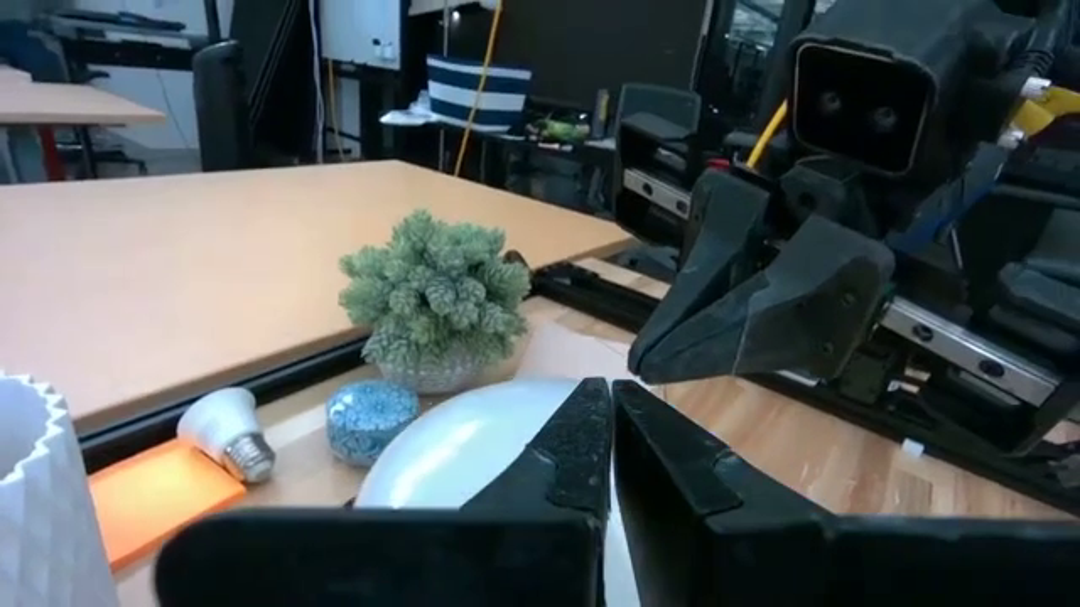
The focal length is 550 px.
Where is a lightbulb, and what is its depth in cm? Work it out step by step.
Position in the image: (220, 422)
Edges: (197, 401), (274, 458)
Apparent size = sqrt((274 - 197)^2 + (458 - 401)^2) = 96 px
True size: about 6.1 cm
Depth = focal length * true size / apparent size = 550 * 6.1 / 96 = 34.9 cm
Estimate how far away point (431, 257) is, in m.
0.40
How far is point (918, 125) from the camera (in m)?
0.17
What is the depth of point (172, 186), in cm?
94.9
